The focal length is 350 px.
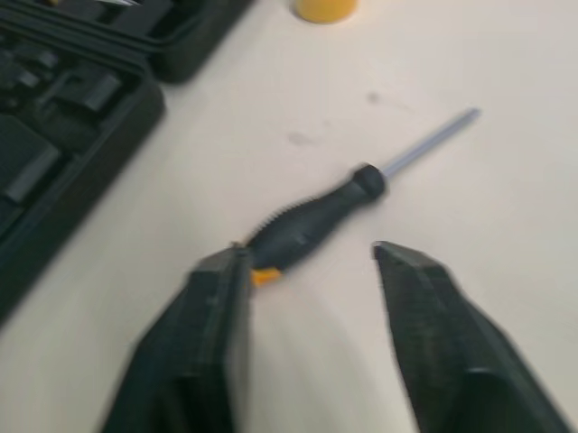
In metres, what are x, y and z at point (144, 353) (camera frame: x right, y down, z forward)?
(-0.025, 0.023, 0.062)

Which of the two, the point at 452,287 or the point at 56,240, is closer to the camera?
the point at 452,287

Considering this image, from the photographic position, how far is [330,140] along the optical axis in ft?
0.661

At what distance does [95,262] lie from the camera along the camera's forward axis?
194mm

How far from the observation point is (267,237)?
0.537ft

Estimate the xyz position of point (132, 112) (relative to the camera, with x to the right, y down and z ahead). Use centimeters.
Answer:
(-8.8, -6.0, 19.9)

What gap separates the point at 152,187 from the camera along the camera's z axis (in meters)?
0.209

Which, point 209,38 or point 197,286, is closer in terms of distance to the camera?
point 197,286

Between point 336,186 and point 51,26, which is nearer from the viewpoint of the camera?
point 336,186

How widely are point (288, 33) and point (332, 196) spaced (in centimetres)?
14.4

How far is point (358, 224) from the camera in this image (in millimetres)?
178

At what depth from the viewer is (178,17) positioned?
22.3 centimetres

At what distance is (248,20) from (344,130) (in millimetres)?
127

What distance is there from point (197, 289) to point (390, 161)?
0.146 m

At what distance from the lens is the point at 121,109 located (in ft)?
0.647

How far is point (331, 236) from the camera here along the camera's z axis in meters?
0.177

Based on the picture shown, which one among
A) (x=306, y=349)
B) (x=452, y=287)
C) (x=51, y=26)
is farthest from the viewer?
(x=51, y=26)

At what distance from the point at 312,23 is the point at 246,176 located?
129mm

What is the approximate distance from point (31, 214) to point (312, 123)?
0.158 metres

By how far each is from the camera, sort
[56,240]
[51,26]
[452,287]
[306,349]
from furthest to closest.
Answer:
[51,26], [56,240], [306,349], [452,287]

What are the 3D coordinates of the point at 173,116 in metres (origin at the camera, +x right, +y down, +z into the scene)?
(-0.075, -0.067, 0.229)

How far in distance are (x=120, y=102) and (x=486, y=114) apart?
212mm

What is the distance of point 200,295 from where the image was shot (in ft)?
0.225
